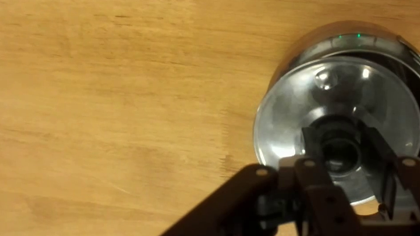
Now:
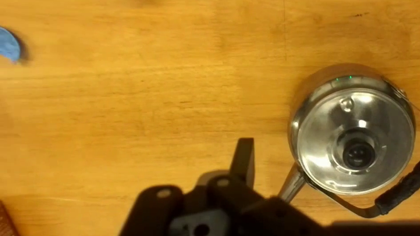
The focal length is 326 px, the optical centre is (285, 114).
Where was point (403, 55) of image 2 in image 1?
out of view
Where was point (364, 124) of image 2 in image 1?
moved
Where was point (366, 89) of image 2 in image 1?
moved
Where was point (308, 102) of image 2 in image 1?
moved
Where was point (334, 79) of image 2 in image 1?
moved
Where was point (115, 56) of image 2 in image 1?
out of view
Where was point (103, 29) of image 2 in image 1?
out of view
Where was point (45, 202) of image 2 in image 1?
out of view
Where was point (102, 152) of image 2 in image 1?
[18, 73]
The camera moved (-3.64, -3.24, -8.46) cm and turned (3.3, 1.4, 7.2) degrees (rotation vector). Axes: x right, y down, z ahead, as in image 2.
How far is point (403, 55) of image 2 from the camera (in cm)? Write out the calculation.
In image 1: out of view, so can't triangulate
Estimated depth: about 31.0 cm
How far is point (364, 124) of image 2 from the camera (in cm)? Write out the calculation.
In image 1: it moved, so can't triangulate
Estimated depth: about 25.3 cm
